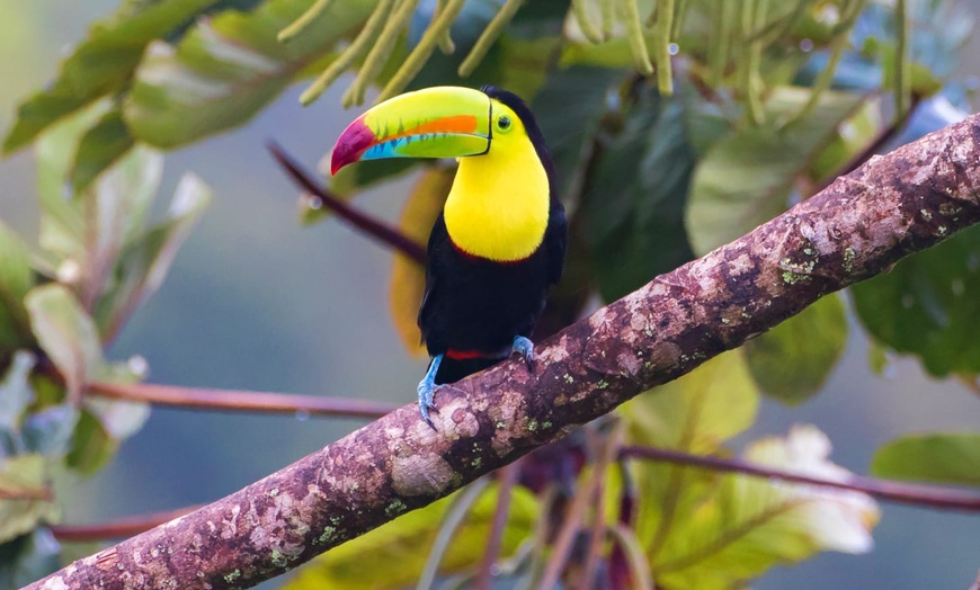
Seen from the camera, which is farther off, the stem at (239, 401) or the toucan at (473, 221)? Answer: The stem.
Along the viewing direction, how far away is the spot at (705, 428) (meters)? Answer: 1.64 meters.
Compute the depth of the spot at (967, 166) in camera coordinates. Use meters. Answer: 0.89 meters.
